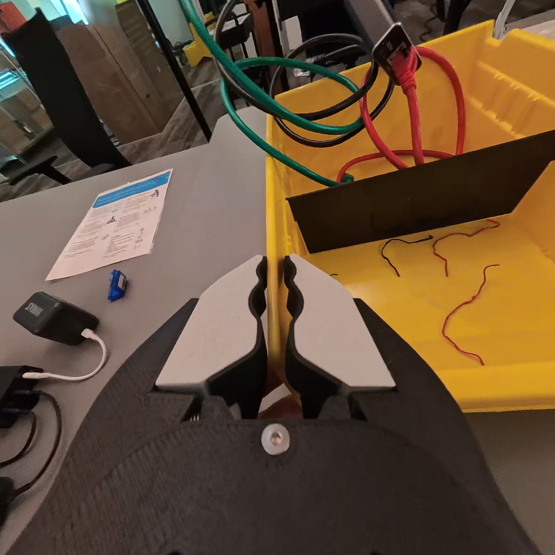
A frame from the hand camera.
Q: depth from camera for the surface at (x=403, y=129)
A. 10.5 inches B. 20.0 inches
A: A
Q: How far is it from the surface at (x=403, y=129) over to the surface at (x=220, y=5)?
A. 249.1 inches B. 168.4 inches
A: B
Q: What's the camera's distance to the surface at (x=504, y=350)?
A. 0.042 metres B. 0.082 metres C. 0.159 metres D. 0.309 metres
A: C
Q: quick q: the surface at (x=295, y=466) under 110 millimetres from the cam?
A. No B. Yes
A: B
